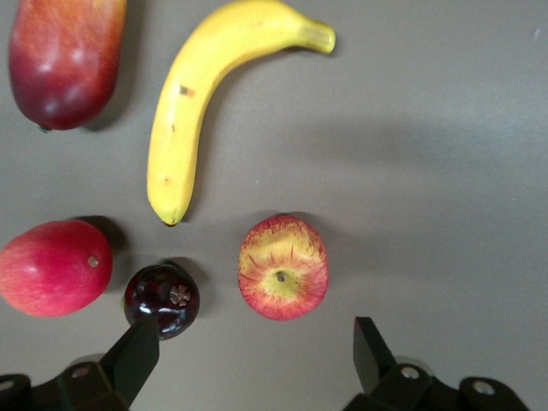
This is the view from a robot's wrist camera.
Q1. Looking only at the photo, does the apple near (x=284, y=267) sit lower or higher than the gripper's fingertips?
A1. higher

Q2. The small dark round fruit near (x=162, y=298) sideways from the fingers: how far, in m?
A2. left by 0.077

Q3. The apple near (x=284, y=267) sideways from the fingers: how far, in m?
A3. right by 0.016

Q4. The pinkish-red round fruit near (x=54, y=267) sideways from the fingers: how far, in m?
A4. left by 0.149

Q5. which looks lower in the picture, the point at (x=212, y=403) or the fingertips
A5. the point at (x=212, y=403)

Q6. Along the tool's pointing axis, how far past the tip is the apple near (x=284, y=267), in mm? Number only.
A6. 65

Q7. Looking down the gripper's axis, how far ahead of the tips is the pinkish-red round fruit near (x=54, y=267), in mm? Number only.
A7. 72

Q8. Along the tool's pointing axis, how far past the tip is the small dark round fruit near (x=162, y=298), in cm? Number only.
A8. 8.7

